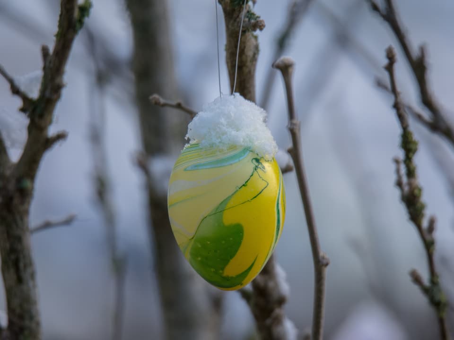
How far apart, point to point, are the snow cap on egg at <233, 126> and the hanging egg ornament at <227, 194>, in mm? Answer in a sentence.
Going straight from the snow cap on egg at <233, 126> to the hanging egg ornament at <227, 194> covers 25 millimetres.
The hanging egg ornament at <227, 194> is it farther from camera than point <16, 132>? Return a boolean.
False
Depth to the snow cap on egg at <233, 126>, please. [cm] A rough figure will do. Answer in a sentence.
The camera sees the snow cap on egg at <233, 126> at a depth of 24 centimetres.
